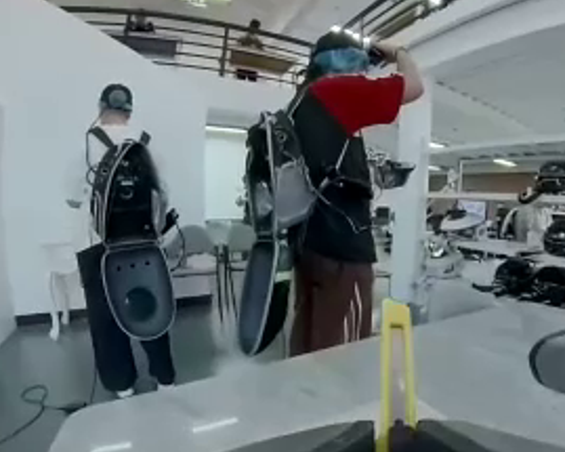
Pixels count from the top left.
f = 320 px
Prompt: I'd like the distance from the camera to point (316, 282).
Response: 1.18 meters

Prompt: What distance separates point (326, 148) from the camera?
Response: 1.11 meters

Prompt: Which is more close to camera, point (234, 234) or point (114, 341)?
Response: Point (114, 341)

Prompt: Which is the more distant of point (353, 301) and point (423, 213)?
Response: Point (423, 213)

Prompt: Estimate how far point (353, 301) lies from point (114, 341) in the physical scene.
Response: 1.35 meters

